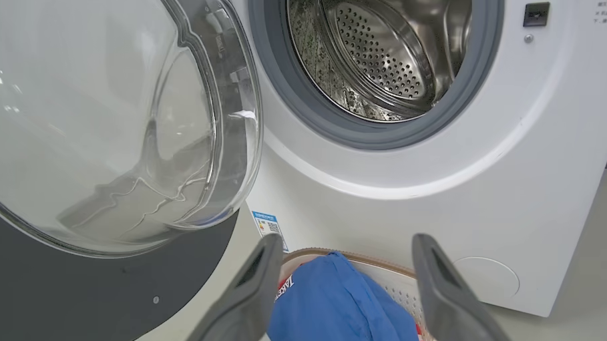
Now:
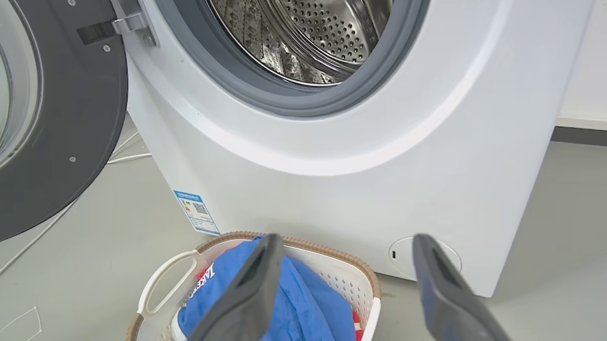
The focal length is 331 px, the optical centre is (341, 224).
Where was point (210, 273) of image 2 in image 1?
[289, 283]
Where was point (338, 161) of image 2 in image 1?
[405, 187]
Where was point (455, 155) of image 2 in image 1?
[516, 182]
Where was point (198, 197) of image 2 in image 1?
[273, 217]
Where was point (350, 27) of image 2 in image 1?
[408, 67]
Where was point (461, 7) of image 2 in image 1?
[524, 60]
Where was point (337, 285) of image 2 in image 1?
[401, 298]
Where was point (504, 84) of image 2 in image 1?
[562, 122]
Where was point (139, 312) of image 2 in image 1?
hidden
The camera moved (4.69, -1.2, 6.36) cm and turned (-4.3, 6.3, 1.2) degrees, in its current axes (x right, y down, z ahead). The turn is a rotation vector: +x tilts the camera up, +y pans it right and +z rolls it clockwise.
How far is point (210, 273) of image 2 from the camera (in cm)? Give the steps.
Same point in image 1: (289, 283)
Lens distortion: small
Corrected for the turn = (289, 283) rotated by (4.3, -6.3, -1.2) degrees = (253, 260)
Shift in x = 253 - 210 = 43 px
Pixels from centre = 253 - 341 = -88 px
Depth = (focal length * move right - pixels from centre * move ahead) / shift = (331 * 4.69 - (-88) * 6.36) / 43 = (1552.39 - (-559.68)) / 43 = 2112.07 / 43 = 49.1 cm
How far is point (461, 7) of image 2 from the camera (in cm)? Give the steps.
Same point in image 1: (524, 60)
Lens distortion: small
Corrected for the turn = (524, 60) rotated by (4.3, -6.3, -1.2) degrees = (482, 34)
Shift in y = 34 - 7 = 27 px
Pixels from centre = 34 - 224 = -190 px
Depth = (focal length * move down - pixels from centre * move ahead) / shift = (331 * (-1.2) - (-190) * 6.36) / 27 = (-397.2 - (-1208.4)) / 27 = 811.2 / 27 = 30.0 cm
